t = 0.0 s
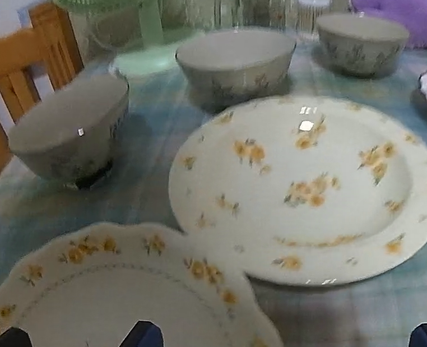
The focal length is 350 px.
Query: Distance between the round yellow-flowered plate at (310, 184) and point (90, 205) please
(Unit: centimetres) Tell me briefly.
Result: Estimated: 19.4 centimeters.
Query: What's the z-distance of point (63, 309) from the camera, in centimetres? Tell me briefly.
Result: About 20.8 centimeters from the camera.
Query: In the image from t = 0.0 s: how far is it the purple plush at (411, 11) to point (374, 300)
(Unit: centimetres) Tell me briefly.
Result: About 49.7 centimeters, straight-line.
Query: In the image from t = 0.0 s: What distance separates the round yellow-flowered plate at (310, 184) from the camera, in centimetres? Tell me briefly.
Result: Approximately 26.9 centimeters.
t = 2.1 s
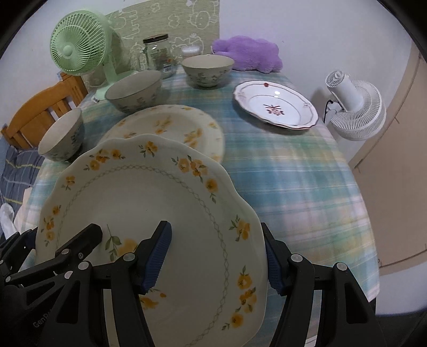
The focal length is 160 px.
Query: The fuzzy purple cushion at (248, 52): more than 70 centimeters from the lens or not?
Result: no
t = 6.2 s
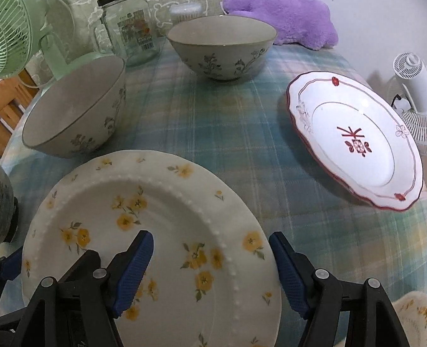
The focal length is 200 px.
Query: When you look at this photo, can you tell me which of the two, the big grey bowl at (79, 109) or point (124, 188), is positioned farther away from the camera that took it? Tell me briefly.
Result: The big grey bowl at (79, 109) sits farther back.
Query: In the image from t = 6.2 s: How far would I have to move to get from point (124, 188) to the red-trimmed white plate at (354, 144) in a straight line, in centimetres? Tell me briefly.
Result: That's roughly 21.9 centimeters.
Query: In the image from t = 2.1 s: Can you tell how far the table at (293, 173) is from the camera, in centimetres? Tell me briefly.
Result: Somewhere near 22.6 centimeters.
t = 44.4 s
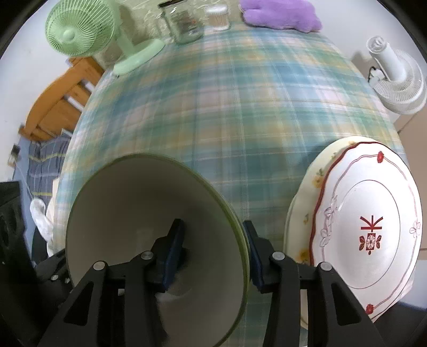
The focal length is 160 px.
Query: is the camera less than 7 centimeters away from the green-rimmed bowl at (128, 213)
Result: no
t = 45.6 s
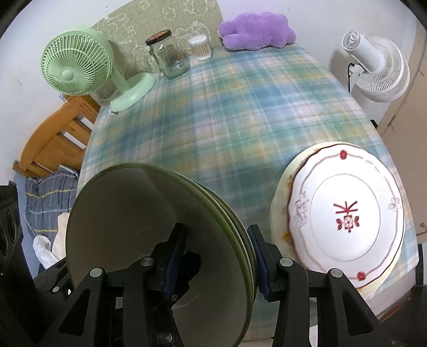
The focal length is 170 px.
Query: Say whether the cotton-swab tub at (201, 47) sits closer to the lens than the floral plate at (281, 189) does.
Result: no
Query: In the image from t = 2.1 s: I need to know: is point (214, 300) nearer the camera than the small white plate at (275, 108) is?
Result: yes
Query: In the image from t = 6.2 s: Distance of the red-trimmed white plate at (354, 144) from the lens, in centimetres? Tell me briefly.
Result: Somewhere near 16.4 centimeters.
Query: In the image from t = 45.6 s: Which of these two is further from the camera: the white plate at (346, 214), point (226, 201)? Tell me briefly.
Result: Point (226, 201) is further.
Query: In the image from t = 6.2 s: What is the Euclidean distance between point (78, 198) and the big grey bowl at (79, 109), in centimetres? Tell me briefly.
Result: It comes to 11.9 centimeters.
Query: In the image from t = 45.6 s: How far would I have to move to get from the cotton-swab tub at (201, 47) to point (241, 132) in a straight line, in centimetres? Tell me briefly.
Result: My estimate is 32.7 centimeters.
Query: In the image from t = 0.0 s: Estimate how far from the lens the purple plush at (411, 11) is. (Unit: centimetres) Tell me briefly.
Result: The camera is 46.0 centimeters from the purple plush at (411, 11).
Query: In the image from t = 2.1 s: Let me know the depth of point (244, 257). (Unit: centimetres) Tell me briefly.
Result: Point (244, 257) sits about 9.3 centimeters away.
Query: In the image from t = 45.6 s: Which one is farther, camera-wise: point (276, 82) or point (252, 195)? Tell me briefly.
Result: That would be point (276, 82).
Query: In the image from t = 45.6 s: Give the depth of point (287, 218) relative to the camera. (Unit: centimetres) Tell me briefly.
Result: Around 17.0 centimeters.
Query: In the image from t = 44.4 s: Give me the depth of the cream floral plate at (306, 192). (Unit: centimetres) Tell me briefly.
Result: Approximately 11.7 centimeters.
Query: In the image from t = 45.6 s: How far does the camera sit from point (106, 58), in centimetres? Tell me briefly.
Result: Its depth is about 27.6 centimeters.
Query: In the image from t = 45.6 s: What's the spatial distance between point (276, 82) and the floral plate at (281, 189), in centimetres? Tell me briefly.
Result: My estimate is 26.4 centimeters.
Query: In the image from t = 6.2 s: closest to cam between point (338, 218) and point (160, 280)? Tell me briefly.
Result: That's point (160, 280).
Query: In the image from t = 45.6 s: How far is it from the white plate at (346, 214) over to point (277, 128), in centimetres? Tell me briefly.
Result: Best guess: 17.7 centimeters.
